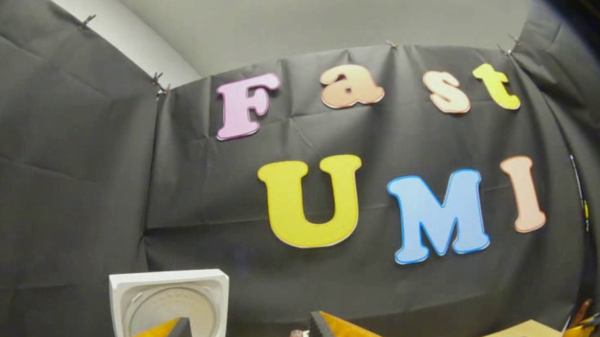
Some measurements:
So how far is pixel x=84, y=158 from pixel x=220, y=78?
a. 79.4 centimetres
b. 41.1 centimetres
a.
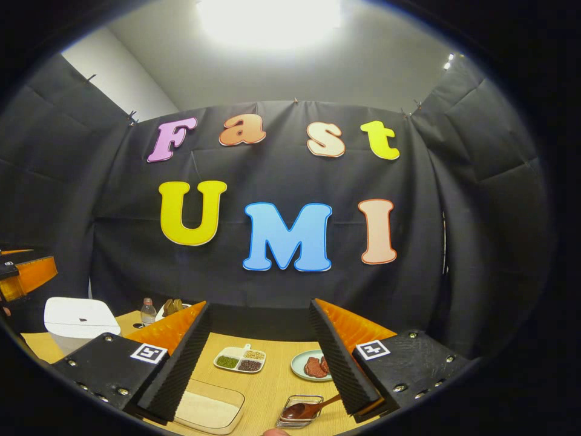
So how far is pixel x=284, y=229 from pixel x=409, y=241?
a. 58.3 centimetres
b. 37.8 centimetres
a.
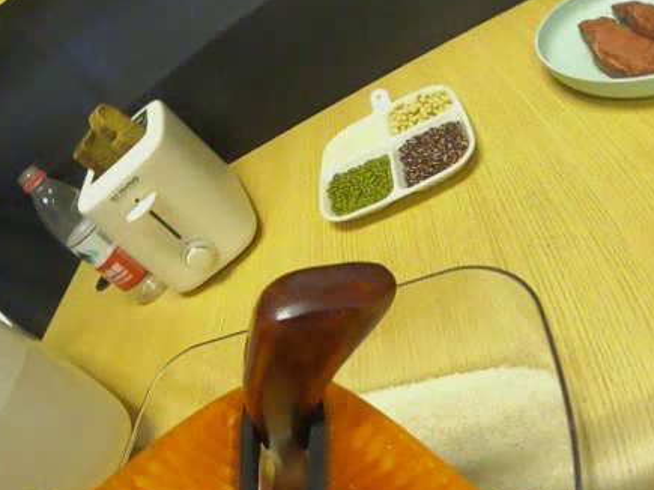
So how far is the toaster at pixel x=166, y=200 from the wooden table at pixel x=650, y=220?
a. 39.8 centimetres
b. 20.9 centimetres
a.
